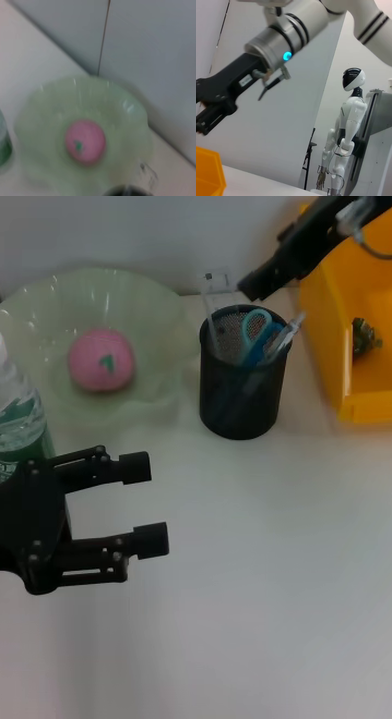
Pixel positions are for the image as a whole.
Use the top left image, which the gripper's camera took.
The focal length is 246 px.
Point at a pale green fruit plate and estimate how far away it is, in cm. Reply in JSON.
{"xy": [128, 114], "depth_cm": 43.2}
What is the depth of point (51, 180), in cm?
35.2
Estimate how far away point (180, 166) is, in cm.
42.9
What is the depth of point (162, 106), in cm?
43.5
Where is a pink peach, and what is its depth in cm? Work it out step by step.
Location: (85, 141)
Edges: (67, 129), (103, 153)
Size in the image = sqrt((103 - 67)**2 + (153 - 129)**2) = 43 px
True size ~ 6.7 cm
Depth = focal length * true size / size in the image = 246 * 6.7 / 43 = 38.3 cm
